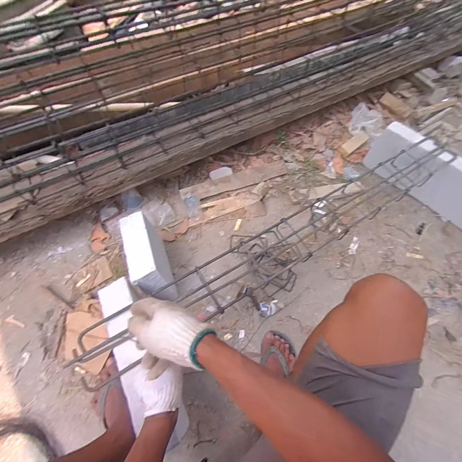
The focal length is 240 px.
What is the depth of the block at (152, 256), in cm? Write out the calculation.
Edges: (137, 211), (162, 299)
True size ~ 28.9 cm
Size in pixels = sqrt((162 - 137)**2 + (299 - 211)**2) = 91 px
Depth = focal length * true size / size in pixels = 240 * 28.9 / 91 = 76.2 cm
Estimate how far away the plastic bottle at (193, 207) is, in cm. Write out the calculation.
Edges: (188, 193), (198, 217)
True size ~ 10.4 cm
Size in pixels = sqrt((198 - 188)**2 + (217 - 193)**2) = 26 px
Depth = focal length * true size / size in pixels = 240 * 10.4 / 26 = 96.0 cm
